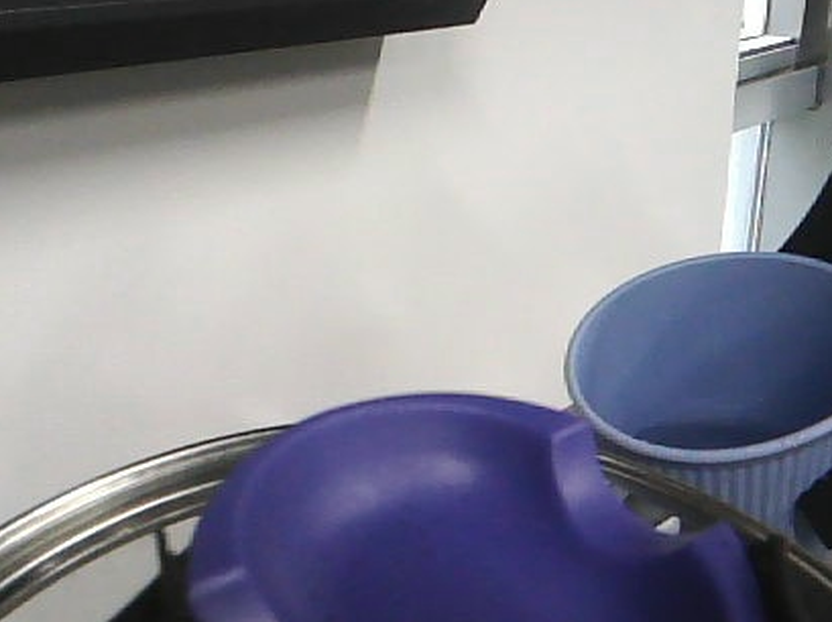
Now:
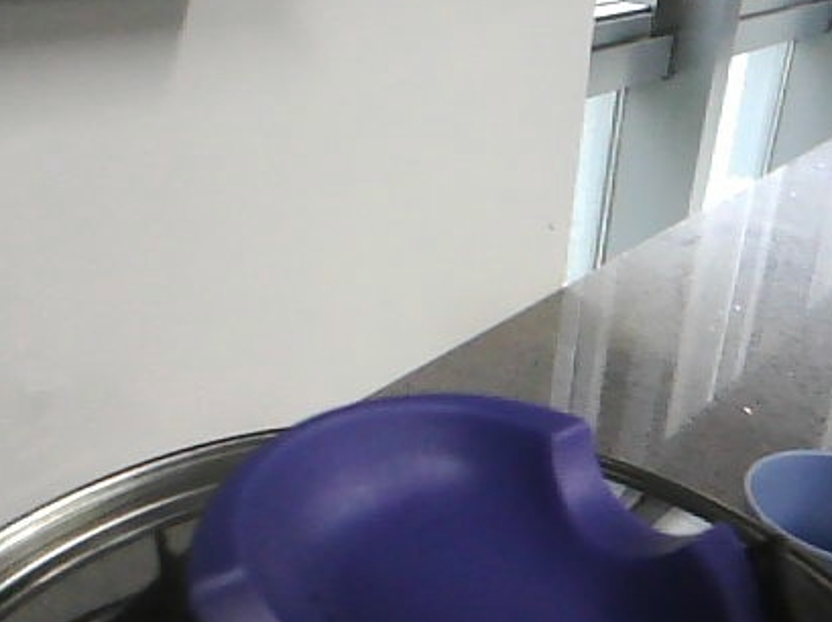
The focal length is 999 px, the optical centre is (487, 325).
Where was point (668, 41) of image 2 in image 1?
[814, 72]
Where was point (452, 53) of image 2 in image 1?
[603, 106]
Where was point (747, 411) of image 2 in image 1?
out of view
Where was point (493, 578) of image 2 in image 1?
on the gripper
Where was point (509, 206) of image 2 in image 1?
[659, 245]
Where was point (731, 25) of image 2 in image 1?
out of view
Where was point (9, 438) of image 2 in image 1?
hidden
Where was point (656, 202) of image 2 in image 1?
hidden
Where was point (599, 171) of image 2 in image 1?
[745, 204]
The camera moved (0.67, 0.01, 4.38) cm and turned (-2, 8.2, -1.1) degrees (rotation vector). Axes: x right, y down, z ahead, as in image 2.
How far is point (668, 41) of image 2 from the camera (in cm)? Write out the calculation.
Same point in image 1: (814, 72)
Lens distortion: small
Corrected for the turn = (814, 72) rotated by (2, -8.2, 1.1) degrees = (669, 49)
Parallax in y = 49 − 41 = 8 px, too small to triangulate
Depth ≈ 159.4 cm
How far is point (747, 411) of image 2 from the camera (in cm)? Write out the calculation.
Same point in image 1: out of view, so can't triangulate
Depth ≈ 69.1 cm
